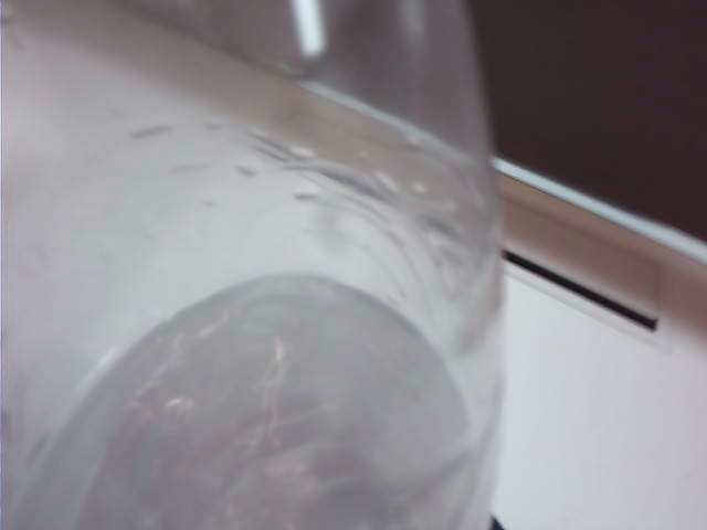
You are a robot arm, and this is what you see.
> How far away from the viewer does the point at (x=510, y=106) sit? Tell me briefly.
Looks like 47.5cm.
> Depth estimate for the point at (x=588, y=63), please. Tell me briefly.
Roughly 42.5cm from the viewpoint.
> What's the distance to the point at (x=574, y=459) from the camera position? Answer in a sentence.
I'd say 29.1cm.
